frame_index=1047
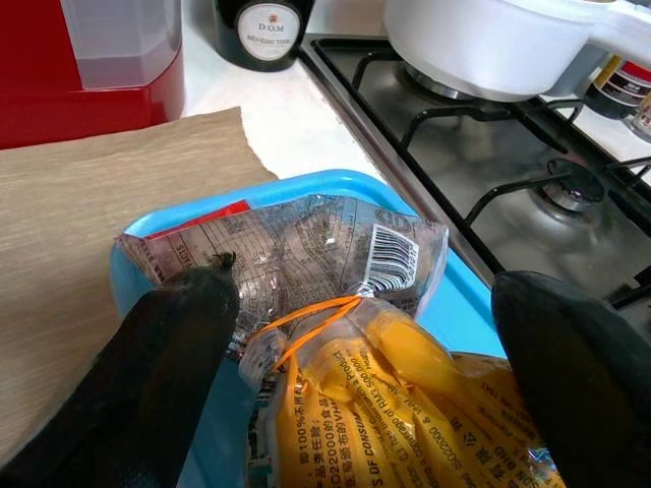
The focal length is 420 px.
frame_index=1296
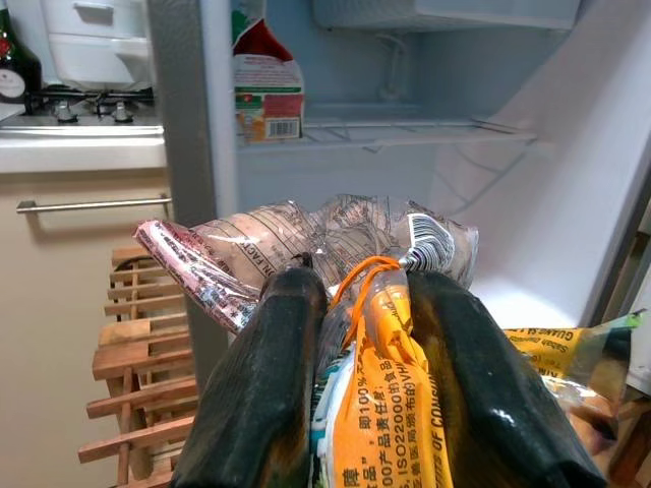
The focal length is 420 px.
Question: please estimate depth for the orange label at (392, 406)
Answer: approx. 0.074 meters

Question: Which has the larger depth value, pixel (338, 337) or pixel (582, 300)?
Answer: pixel (582, 300)

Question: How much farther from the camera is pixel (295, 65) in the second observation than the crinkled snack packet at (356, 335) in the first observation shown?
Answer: 0.256 meters

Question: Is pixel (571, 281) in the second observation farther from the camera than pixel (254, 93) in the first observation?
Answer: yes

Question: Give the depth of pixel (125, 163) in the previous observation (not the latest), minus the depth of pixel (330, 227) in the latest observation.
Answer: 0.136 meters

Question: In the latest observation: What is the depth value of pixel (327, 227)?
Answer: approx. 0.125 meters

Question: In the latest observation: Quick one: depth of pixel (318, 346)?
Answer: approx. 0.088 meters

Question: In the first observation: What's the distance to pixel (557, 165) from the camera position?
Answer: approx. 0.363 meters

